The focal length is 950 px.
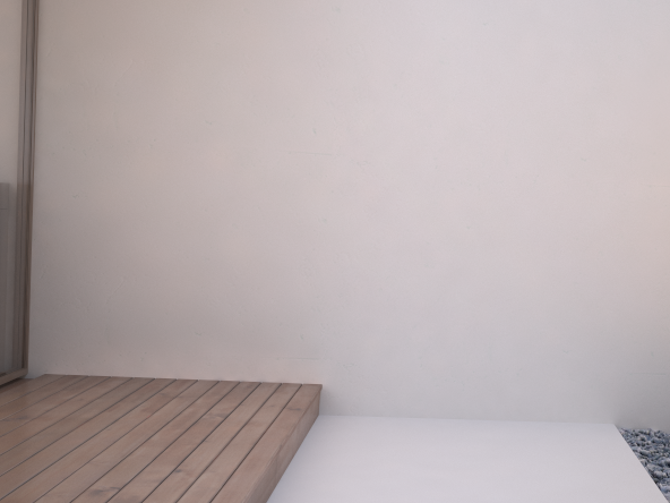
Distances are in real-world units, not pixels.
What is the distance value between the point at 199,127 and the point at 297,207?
0.49 m

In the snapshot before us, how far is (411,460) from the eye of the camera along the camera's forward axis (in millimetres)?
3680

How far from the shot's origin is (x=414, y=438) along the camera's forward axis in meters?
4.00

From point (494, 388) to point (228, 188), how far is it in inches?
55.3

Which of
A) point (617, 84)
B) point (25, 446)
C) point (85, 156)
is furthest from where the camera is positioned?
point (85, 156)

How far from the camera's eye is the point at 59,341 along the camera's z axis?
4.51m

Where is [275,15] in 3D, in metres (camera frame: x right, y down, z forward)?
(-0.23, -0.96, 4.33)

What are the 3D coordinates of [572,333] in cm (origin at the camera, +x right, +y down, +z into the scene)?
(103, 36, 428)

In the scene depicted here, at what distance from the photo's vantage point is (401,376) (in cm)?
437

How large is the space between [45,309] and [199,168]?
2.71 feet

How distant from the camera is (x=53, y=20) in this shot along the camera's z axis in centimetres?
443

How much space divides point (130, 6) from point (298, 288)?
128 centimetres

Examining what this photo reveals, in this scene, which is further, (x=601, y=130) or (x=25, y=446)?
(x=601, y=130)

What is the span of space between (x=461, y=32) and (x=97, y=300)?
72.6 inches

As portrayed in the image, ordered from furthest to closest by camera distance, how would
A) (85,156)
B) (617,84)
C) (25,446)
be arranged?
1. (85,156)
2. (617,84)
3. (25,446)

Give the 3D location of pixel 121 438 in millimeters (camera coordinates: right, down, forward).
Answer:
(-639, 610, 3465)

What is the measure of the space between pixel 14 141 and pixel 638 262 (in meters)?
2.51

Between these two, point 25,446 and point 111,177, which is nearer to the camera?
point 25,446

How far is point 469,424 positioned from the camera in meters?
4.26

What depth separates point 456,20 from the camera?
4254 millimetres

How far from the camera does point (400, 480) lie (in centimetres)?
342

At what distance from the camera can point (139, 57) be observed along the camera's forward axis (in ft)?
14.4
